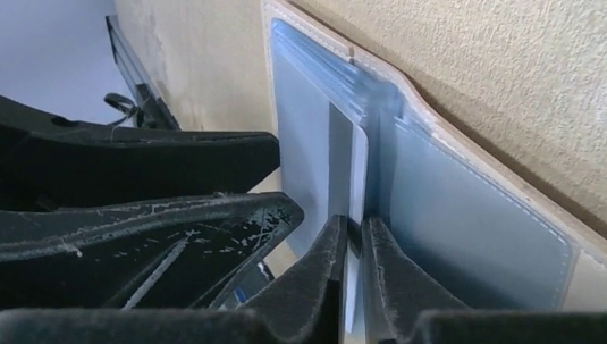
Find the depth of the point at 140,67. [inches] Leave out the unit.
21.8
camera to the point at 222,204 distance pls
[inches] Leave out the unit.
6.0
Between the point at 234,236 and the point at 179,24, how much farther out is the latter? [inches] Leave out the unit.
7.4
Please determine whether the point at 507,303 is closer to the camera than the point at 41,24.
yes
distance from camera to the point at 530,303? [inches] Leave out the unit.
4.0
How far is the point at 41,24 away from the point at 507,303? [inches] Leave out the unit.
26.9
